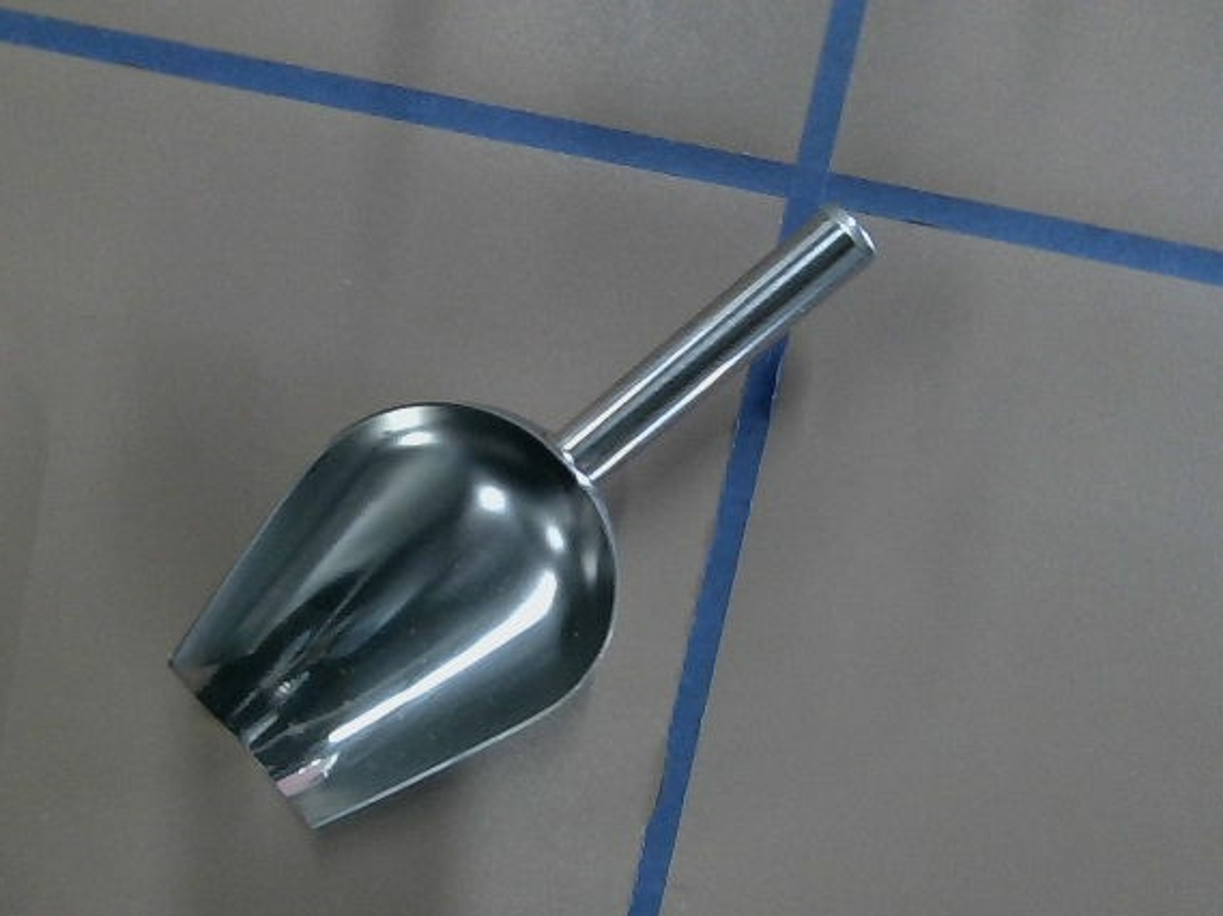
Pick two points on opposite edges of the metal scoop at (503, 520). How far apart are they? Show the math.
Real span ≈ 22.8 cm
Edges: (249, 747), (846, 216)
Span in the image = √((846 − 249)² + (747 − 216)²) = 799 px
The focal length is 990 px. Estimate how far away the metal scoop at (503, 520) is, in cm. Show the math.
Distance from the camera = focal length × real span / span in the image = 990 × 22.8 / 799 = 28.3 cm
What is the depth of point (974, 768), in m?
0.32
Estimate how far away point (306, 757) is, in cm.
30.2
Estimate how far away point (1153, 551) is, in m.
0.31
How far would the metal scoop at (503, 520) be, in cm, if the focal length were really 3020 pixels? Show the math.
Distance from the camera = focal length × real span / span in the image = 3020 × 22.8 / 799 = 86.2 cm
